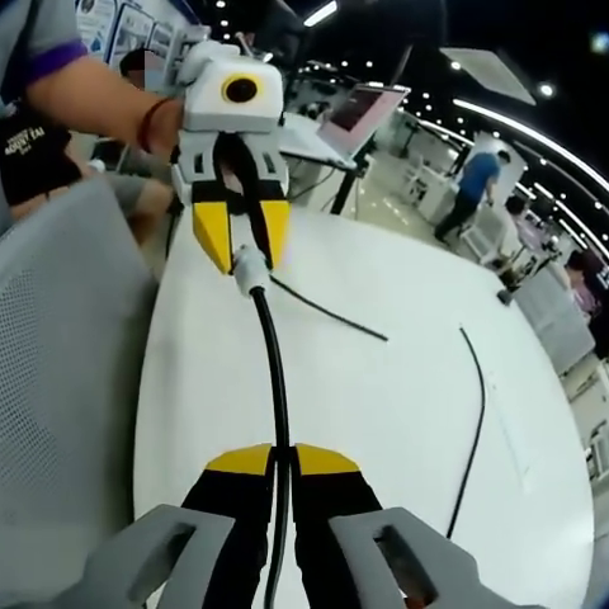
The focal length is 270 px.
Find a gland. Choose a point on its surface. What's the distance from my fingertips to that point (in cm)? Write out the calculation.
Where the fingertips would meet: at (282, 439), depth ~ 12.5 cm
Gland: at (250, 267), depth ~ 15.3 cm
Forward = object depth - fingertip depth = 15.3 - 12.5 = 2.8 cm
Right of the fingertips ~ -1.8 cm
Down from the fingertips ~ -9.1 cm
Distance = sqrt(forward**2 + right**2 + down**2) = sqrt(2.8**2 + (-1.8)**2 + (-9.1)**2) = 9.7 cm
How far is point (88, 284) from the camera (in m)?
0.229
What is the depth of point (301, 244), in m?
0.512
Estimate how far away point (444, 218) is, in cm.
297.5
